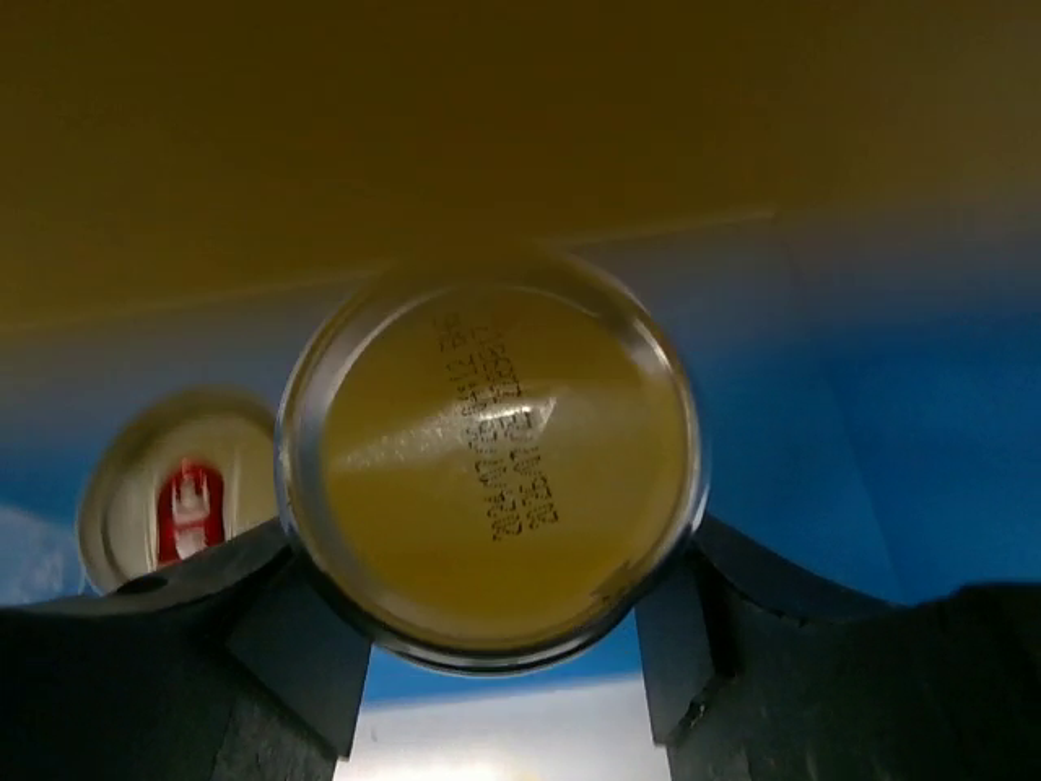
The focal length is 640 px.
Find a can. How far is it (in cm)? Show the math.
Location: (493, 475)
Edges: (277, 490), (701, 439)
Apparent span = sqrt((701 - 277)^2 + (490 - 439)^2) = 427 px
Real span ≈ 6.0 cm
Depth = focal length * real span / apparent span = 640 * 6.0 / 427 = 9.0 cm
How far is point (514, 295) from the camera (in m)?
0.098
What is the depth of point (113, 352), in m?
0.324
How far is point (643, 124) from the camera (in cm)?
35.1
